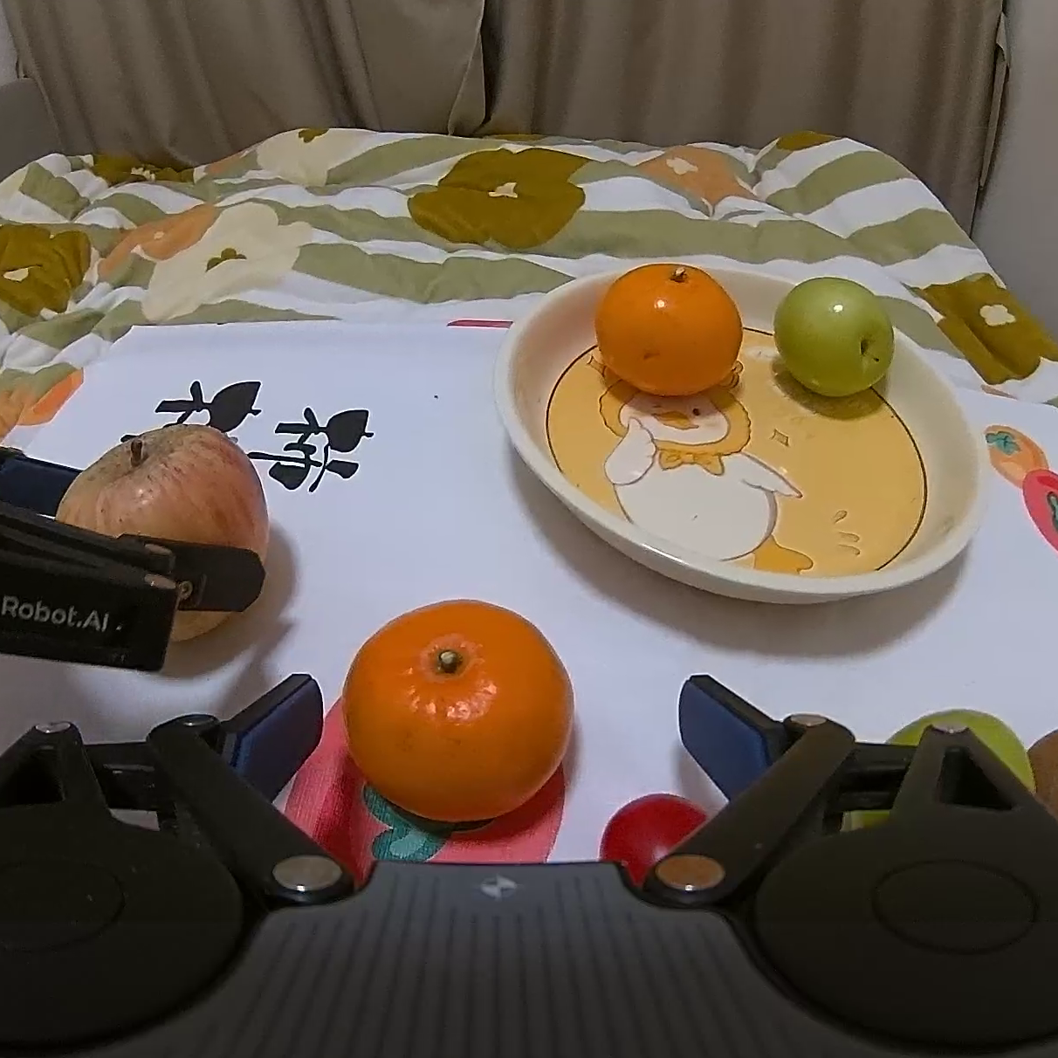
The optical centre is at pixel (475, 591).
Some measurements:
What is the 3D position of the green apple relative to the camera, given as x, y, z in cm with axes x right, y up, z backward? (14.0, 8.0, -23.4)
